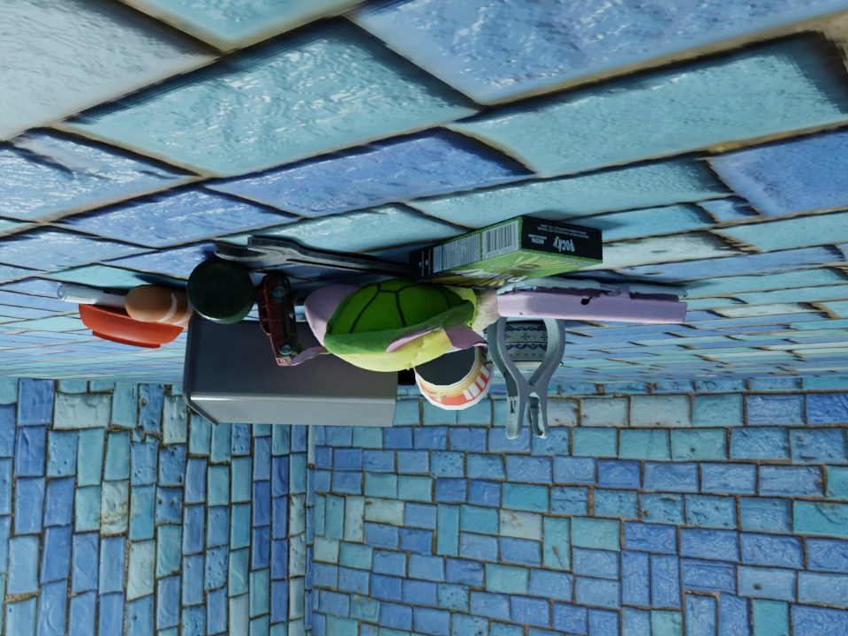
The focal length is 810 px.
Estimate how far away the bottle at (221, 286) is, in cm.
77.4
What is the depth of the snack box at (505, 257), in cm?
64.9
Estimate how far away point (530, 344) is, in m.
1.154
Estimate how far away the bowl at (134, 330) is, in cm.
93.4
